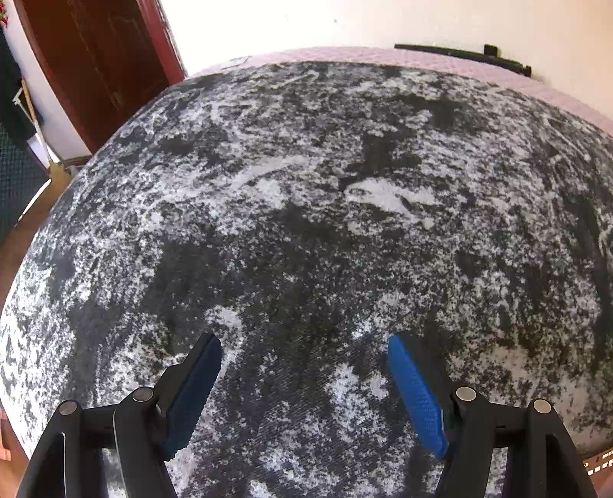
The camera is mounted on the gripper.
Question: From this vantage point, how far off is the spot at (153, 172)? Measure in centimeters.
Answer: About 24.7 centimeters.

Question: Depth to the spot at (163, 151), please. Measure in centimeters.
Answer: Maybe 27.0 centimeters.

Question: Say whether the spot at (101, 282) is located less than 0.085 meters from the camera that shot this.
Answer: Nope

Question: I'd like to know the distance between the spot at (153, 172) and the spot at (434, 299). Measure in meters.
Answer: About 0.294 meters apart.

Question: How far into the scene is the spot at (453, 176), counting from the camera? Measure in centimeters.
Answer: It's about 19.4 centimeters away.

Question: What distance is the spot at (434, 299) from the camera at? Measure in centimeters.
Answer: Roughly 14.3 centimeters.

